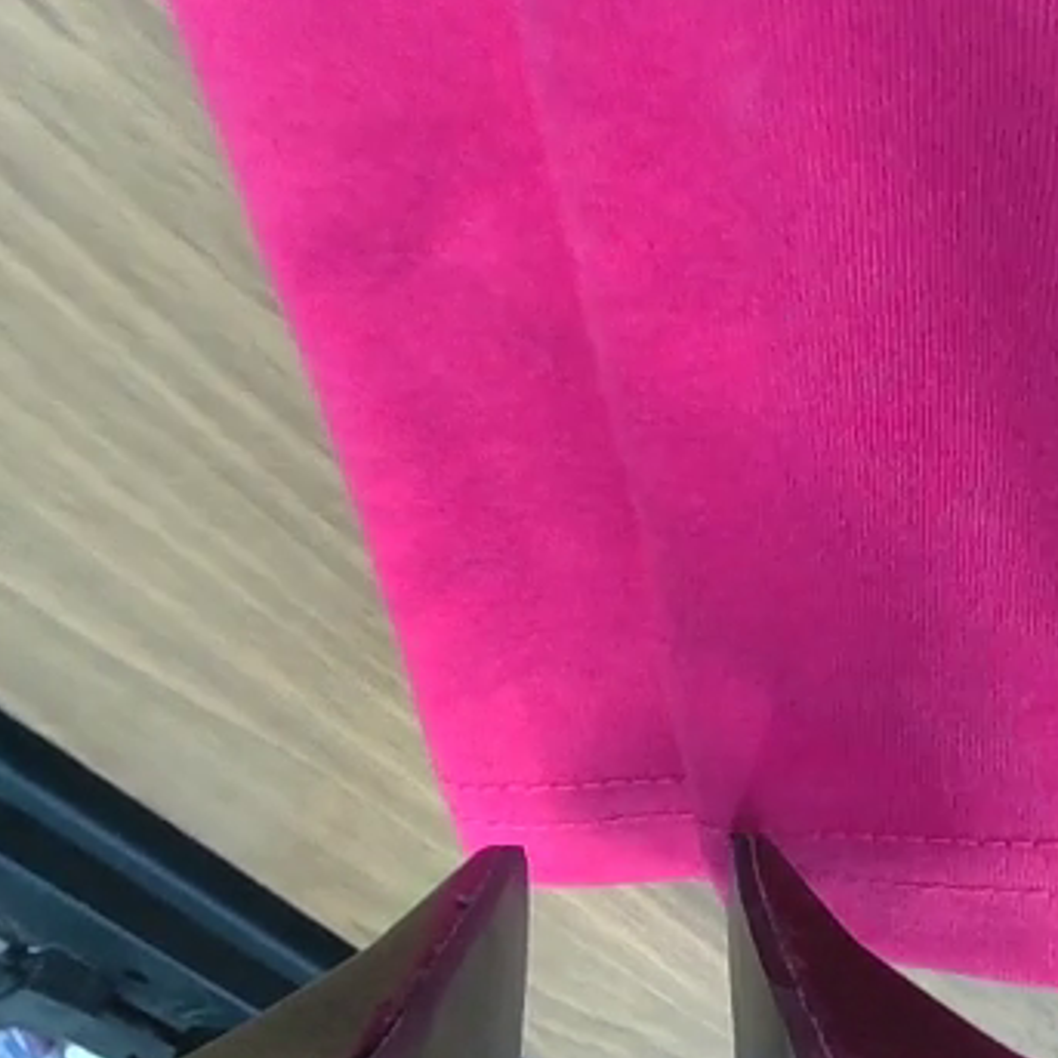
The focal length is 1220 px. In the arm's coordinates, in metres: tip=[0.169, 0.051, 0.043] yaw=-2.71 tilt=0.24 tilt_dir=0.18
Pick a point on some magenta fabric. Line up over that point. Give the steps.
Magenta fabric: pixel (1013, 433)
Going straight down, the gripper lands at: (655, 763)
Error right in the picture ≈ 0.037 m
Error up in the picture ≈ 0.056 m
Picture right, in the arm's axes = (cos(yaw), sin(yaw)) = (cos(-2.71), sin(-2.71)) = (-0.908, -0.418)
Picture up, in the arm's axes = (-sin(yaw), cos(yaw)) = (0.418, -0.908)
Move = error right × picture right + error up × picture up = 0.037 × (-0.908, -0.418) + 0.056 × (0.418, -0.908) = (-0.010, -0.066) m
New position = tip + move = (0.169, 0.051) + (-0.010, -0.066) = (0.159, -0.015) m
Length of the move = √((-0.010)² + (-0.066)²) = 0.067 m
Lined up already (within 0.02 m)? 0.067 ≥ 0.02, so no
